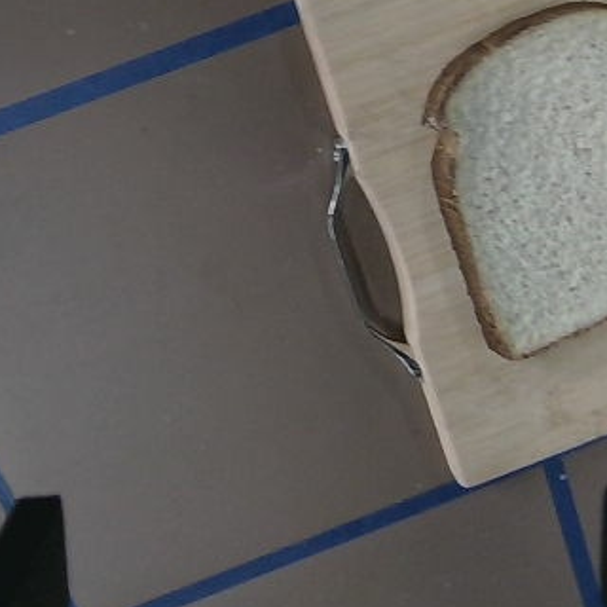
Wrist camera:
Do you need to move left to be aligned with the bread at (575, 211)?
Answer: No.
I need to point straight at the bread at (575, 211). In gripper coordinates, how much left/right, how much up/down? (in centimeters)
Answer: It's 11.7 cm right and 3.1 cm up in the gripper's frame.
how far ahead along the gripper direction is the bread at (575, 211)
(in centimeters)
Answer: 20.5 cm from the fingertips.
